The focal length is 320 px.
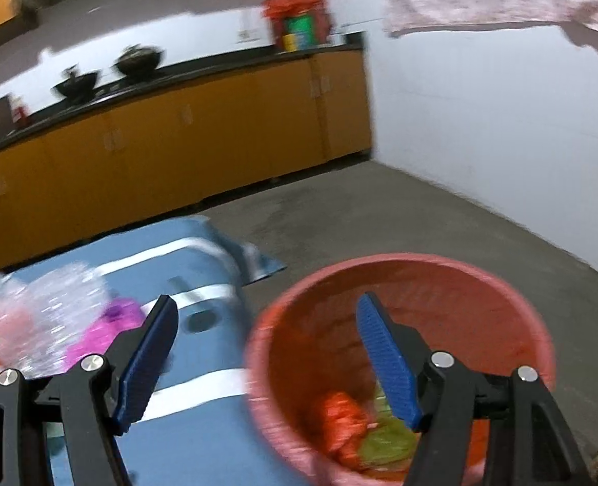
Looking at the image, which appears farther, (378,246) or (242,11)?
(242,11)

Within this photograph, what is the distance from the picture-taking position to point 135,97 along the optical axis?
1285mm

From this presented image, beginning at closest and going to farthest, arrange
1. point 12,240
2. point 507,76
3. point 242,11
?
1. point 507,76
2. point 12,240
3. point 242,11

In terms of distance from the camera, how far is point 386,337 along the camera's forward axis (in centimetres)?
9.5

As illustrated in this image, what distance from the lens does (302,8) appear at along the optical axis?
166.0cm

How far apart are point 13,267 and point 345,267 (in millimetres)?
2045

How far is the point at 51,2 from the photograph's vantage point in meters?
1.076

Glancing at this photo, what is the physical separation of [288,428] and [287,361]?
0.101 meters

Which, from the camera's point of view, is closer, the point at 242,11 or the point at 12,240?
the point at 12,240

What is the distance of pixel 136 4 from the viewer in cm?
140.9

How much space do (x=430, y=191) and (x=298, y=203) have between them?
0.714 m

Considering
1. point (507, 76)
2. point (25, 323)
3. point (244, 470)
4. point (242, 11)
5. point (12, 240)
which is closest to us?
point (244, 470)

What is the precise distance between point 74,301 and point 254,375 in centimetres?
21.4

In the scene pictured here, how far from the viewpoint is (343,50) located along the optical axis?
1607 millimetres

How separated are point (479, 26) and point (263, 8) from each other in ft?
4.992

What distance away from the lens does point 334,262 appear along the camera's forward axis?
1.195 m

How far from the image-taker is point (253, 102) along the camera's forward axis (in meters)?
1.548

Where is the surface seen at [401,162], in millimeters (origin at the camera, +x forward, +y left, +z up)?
(1796, -626, 470)

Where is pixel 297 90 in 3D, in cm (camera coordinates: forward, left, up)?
(161.6, -0.2, 84.0)

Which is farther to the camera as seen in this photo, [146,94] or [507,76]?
[146,94]

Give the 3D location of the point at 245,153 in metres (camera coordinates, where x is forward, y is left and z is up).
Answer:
(1.663, 0.289, 0.487)

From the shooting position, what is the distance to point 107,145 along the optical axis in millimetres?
1323

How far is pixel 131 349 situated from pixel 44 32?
237.5 cm
